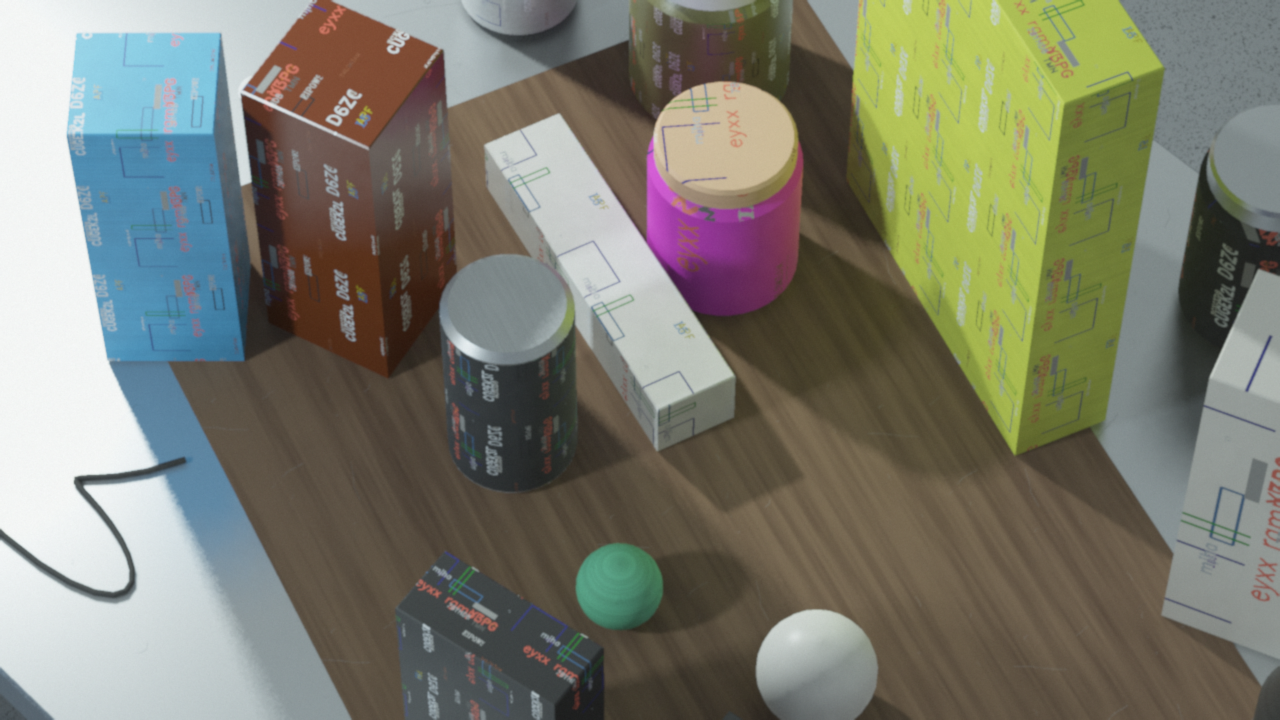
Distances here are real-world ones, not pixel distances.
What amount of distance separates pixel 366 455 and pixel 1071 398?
0.359m

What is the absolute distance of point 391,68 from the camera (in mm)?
1995

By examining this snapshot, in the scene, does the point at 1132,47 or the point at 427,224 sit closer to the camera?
the point at 1132,47

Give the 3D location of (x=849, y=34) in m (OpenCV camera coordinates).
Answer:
(0.115, -0.178, 2.259)

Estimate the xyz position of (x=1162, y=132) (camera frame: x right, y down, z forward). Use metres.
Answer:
(0.389, -0.169, 3.068)

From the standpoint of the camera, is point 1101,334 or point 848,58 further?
point 848,58

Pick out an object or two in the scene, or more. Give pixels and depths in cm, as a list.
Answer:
- box (351, 183): 199.9 cm
- jar (725, 197): 206.4 cm

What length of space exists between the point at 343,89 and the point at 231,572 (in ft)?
0.836

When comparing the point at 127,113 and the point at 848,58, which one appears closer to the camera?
the point at 127,113

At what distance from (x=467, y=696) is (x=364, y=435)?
0.263 m

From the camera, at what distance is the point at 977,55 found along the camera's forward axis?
1.945 meters

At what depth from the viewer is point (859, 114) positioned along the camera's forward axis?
7.023ft

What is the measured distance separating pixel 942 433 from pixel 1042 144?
0.807 feet

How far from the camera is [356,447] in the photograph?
2102mm

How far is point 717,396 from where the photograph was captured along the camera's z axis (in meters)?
2.089

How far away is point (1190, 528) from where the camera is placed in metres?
1.975

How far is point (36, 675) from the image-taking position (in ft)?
6.645

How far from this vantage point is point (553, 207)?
7.030ft
